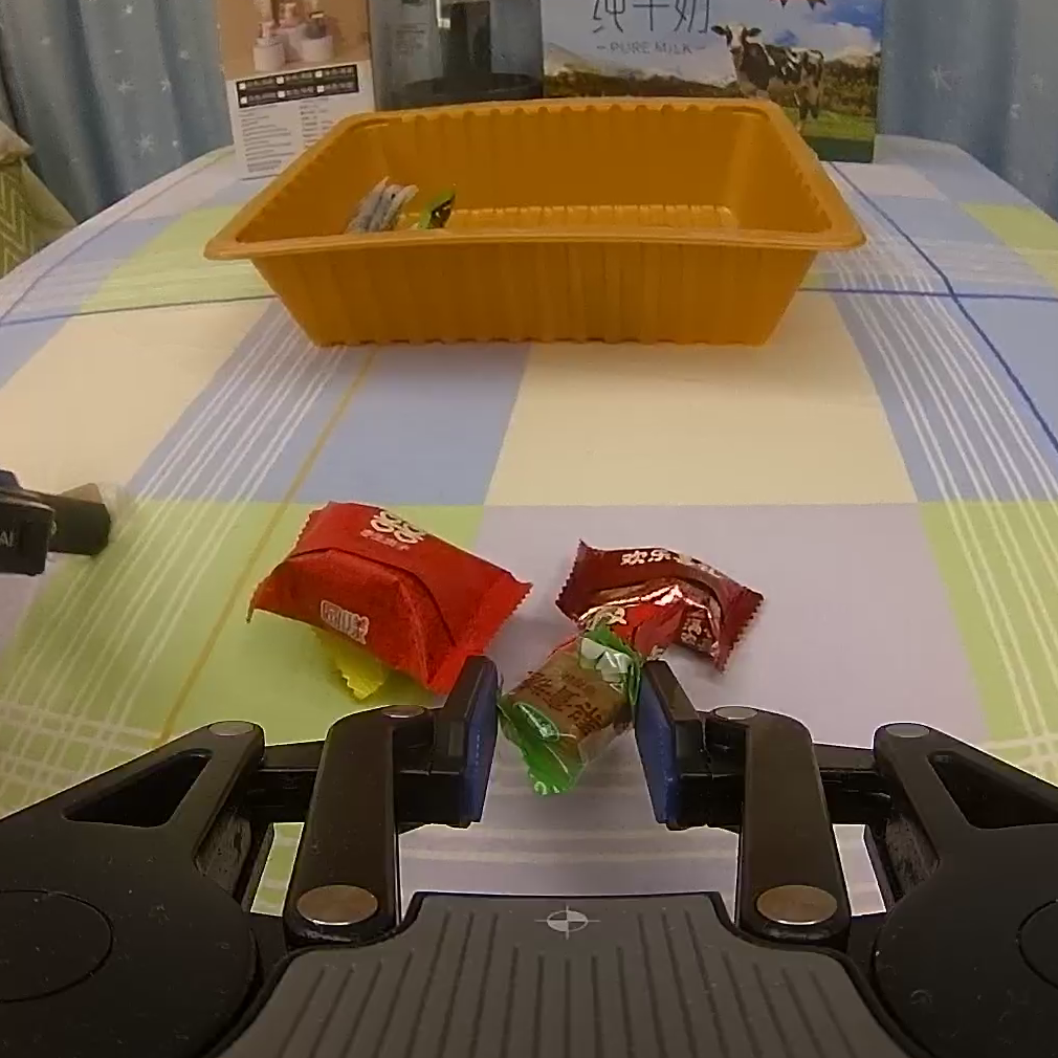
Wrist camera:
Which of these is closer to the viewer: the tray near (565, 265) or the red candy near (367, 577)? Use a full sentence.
In the comparison between the tray near (565, 265) and the red candy near (367, 577), the closer to the camera is the red candy.

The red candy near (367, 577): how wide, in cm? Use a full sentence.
The width of the red candy near (367, 577) is 3.4 cm.

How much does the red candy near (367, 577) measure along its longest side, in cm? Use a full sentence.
Judging from the image, the red candy near (367, 577) is about 5.5 cm long.

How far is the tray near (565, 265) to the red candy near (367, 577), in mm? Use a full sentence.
Measured in 3D, the distance from the tray near (565, 265) to the red candy near (367, 577) is 173 mm.

